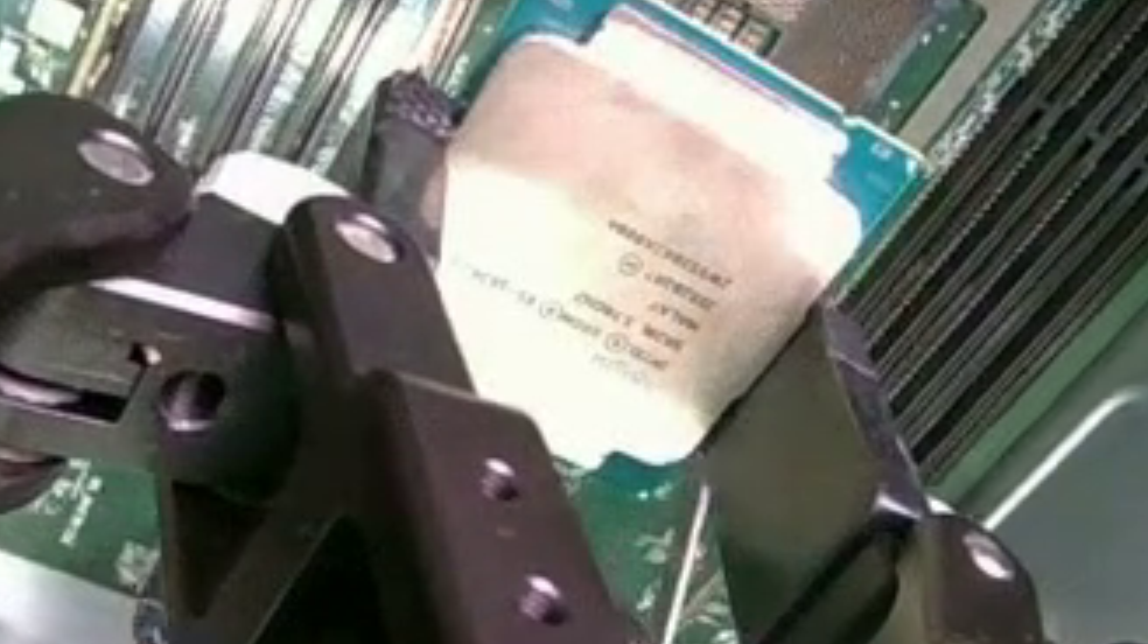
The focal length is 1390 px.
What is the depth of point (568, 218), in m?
0.14
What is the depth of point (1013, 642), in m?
0.11
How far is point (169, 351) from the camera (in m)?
0.10
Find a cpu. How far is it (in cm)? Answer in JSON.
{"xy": [652, 229], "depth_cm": 14.2}
